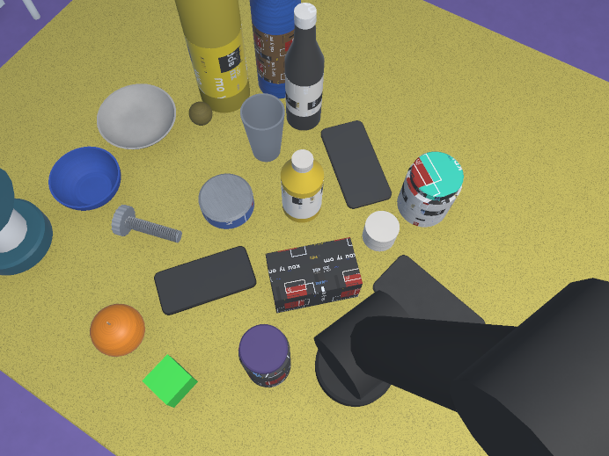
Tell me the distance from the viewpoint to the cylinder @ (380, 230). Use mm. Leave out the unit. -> 776
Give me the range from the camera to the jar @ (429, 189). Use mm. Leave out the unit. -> 730
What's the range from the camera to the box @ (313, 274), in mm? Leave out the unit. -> 716
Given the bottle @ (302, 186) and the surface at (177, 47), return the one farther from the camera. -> surface at (177, 47)
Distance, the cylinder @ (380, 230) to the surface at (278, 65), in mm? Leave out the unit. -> 316
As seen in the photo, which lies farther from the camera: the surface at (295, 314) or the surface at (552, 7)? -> surface at (552, 7)
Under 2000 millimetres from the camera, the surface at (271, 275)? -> Yes
